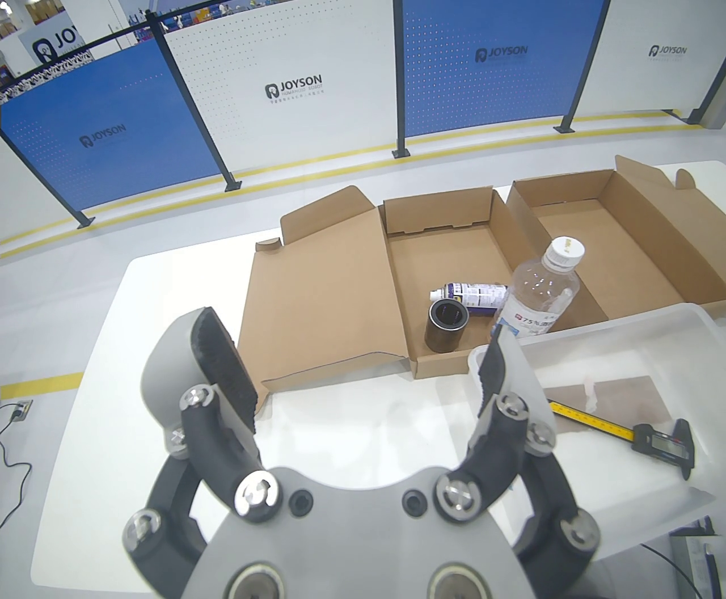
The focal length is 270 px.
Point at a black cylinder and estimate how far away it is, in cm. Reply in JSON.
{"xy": [447, 317], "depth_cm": 37.5}
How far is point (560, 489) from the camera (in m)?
0.07
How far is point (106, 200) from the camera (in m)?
2.32
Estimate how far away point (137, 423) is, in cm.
39.8
